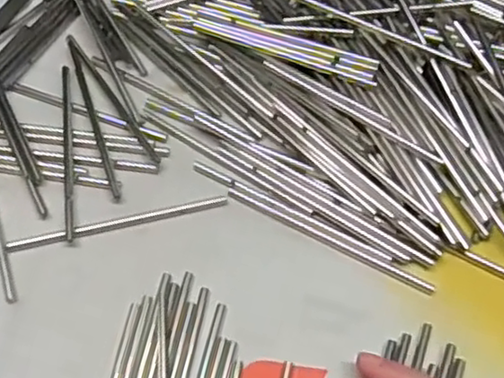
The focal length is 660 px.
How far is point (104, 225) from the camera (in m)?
0.36
